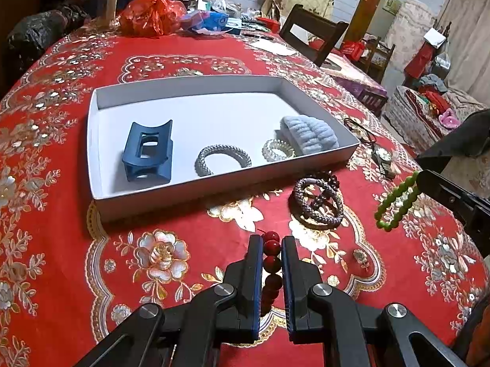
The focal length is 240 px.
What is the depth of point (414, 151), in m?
2.332
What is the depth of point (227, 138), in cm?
30.5
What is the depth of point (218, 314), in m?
0.072
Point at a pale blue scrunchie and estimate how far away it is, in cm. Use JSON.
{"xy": [309, 133], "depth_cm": 30.2}
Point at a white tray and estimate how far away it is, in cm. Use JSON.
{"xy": [178, 125], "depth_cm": 29.8}
